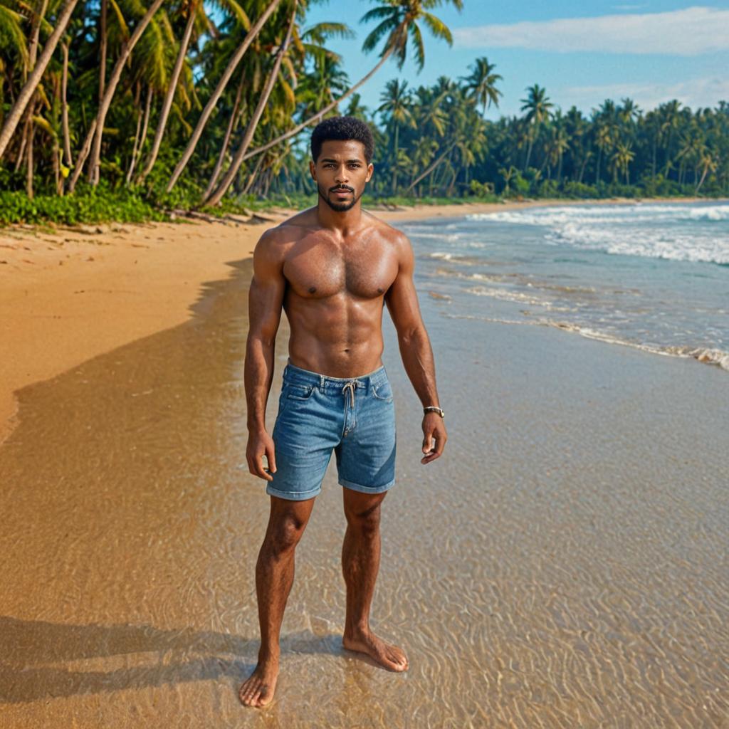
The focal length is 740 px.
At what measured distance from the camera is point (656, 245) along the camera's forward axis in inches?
932

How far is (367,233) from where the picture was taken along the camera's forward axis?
234cm

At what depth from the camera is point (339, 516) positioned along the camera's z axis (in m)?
3.42

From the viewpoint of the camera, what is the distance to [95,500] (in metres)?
3.52

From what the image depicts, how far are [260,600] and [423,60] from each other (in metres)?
29.9

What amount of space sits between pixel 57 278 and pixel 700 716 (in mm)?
9812

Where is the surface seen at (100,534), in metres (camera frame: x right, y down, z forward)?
(-1.13, 0.73, 3.19)

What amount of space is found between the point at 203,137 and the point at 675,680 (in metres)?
32.4

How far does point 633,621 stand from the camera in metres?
2.65

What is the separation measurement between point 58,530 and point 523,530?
6.68 ft

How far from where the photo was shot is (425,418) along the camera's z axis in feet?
8.13

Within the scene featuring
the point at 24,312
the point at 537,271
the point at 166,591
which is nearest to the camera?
the point at 166,591

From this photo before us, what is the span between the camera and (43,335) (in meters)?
6.83

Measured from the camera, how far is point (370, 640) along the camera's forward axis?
2.44 m

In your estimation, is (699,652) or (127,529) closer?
(699,652)

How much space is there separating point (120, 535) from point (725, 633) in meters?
2.38

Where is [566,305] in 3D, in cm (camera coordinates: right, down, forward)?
(283, -83, 1041)

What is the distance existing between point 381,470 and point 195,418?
264 centimetres

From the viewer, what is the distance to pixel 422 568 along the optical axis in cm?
300

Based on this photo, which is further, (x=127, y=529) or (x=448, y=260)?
(x=448, y=260)

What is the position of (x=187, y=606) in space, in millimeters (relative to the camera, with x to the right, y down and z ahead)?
(-638, 872, 2680)

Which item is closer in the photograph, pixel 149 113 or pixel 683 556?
pixel 683 556

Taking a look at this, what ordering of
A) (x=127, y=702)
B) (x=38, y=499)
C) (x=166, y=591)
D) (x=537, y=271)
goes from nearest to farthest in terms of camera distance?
1. (x=127, y=702)
2. (x=166, y=591)
3. (x=38, y=499)
4. (x=537, y=271)
